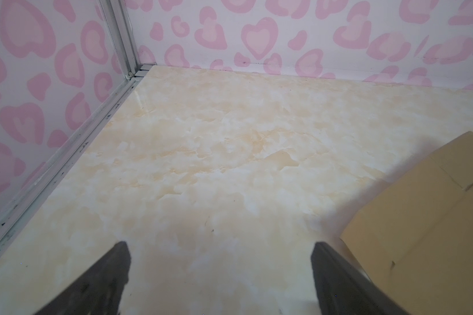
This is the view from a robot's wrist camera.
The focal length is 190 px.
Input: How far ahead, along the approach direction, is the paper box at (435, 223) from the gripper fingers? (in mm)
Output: 80 mm
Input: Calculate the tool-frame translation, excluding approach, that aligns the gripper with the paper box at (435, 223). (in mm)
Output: Right 224 mm / down 73 mm
